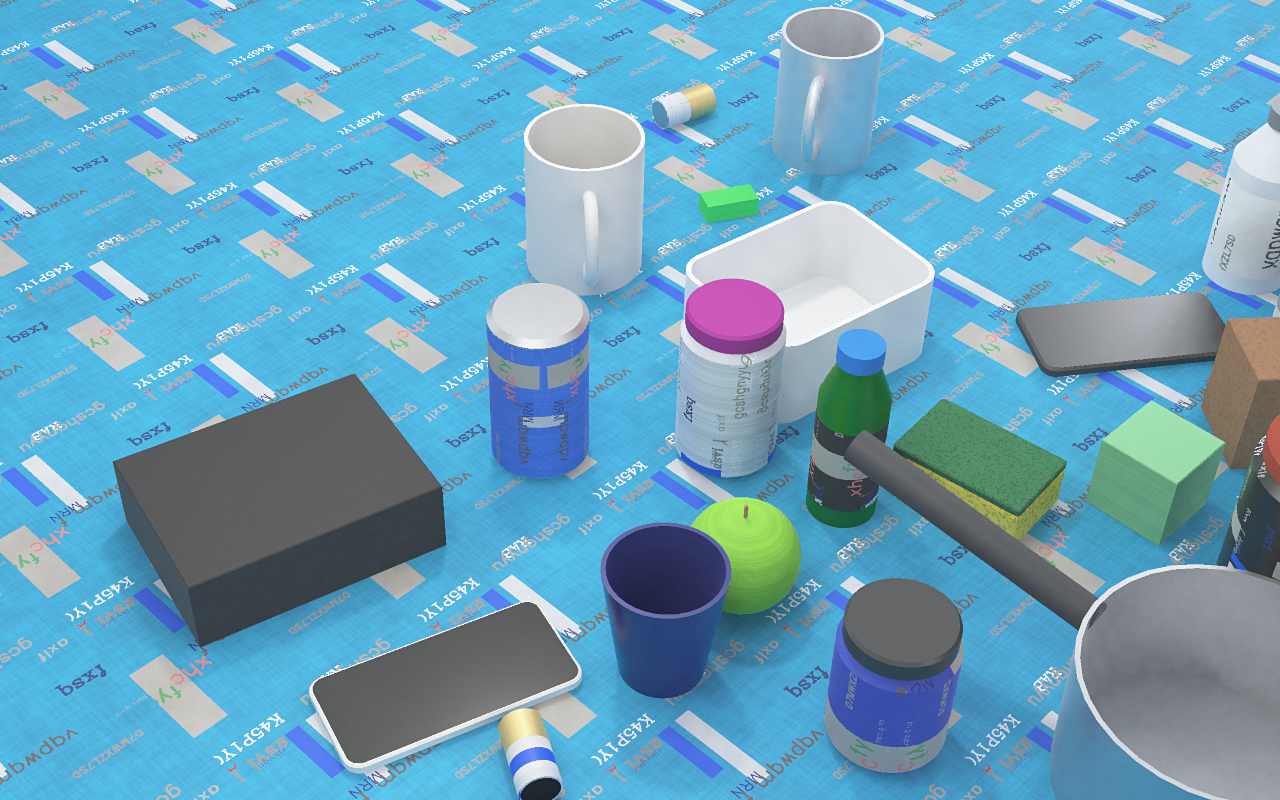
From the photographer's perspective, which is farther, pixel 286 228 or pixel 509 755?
pixel 286 228

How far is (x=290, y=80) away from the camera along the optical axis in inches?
62.35

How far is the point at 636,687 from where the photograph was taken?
42.46 inches

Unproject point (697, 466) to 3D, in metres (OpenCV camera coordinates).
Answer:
(0.039, 0.045, 1.216)

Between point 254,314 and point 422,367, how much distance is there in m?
0.14

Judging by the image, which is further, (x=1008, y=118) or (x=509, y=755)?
(x=1008, y=118)

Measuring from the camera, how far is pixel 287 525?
110.4 centimetres

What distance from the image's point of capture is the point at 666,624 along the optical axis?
40.12 inches

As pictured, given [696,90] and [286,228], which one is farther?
[696,90]

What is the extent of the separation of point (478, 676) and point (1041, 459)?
0.40 metres

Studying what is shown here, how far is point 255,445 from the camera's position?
115.6 cm

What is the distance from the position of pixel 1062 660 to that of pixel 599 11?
2.731ft

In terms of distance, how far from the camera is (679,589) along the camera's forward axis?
3.587ft

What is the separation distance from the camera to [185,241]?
1.41 meters

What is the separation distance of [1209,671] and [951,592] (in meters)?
0.16

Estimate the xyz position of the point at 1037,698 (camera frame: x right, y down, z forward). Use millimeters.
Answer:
(238, 179, 1085)

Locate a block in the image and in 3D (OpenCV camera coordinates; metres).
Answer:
(728, 203), at (0.070, -0.156, 1.434)

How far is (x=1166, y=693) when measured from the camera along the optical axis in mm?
1085
